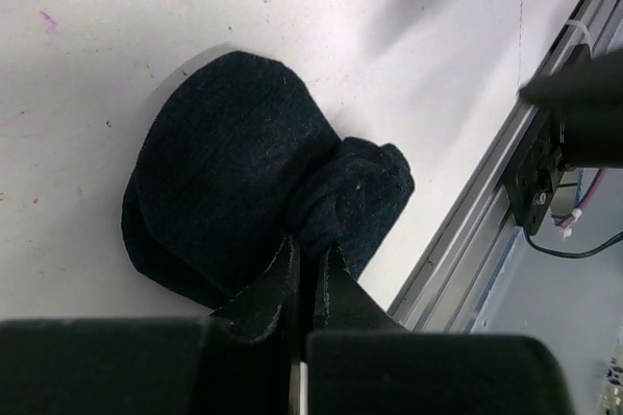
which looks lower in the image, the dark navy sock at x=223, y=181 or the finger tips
The finger tips
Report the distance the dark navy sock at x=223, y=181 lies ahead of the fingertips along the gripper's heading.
0.3 inches
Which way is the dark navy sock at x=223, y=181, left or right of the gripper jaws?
Left
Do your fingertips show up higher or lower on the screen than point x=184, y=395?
Higher
